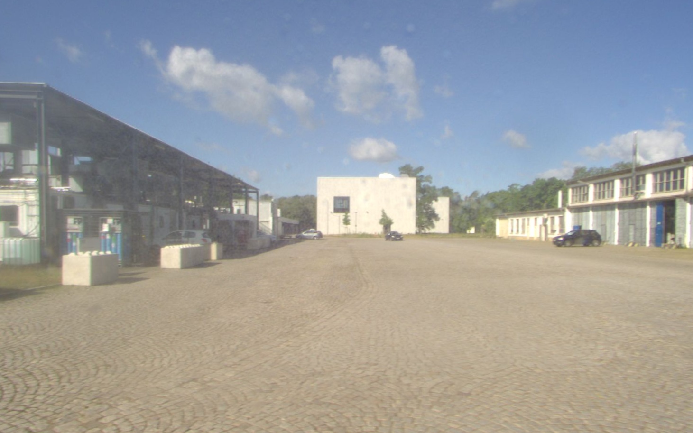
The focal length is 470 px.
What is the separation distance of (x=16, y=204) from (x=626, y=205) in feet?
168

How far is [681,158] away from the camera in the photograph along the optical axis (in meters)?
40.1

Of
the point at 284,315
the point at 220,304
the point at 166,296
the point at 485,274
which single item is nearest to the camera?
the point at 284,315

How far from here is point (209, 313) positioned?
9.05 meters

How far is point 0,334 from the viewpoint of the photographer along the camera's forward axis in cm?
666

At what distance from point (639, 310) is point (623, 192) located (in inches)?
1837

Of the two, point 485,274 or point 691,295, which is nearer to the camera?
point 691,295

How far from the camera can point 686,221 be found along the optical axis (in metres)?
39.8

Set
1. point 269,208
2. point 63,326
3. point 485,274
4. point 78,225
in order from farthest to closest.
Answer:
point 269,208 → point 78,225 → point 485,274 → point 63,326

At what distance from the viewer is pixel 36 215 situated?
18363 millimetres

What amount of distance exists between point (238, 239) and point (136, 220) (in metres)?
22.4

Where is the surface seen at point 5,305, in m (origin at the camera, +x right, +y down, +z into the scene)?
(-6.86, 1.72, 9.01)

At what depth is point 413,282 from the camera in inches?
571

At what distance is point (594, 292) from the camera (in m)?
11.6

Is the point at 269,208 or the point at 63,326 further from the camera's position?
the point at 269,208

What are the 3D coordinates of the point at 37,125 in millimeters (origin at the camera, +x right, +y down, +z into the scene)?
(-13674, -3841, 20188)

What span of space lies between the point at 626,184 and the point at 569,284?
41748mm

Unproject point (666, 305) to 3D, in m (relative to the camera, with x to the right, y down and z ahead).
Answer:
(6.56, 1.76, 9.80)

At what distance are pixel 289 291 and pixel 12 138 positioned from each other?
1453 cm

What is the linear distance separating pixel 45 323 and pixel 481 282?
11.1m

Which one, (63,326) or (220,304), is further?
(220,304)

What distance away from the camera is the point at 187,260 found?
742 inches

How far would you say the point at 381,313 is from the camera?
349 inches
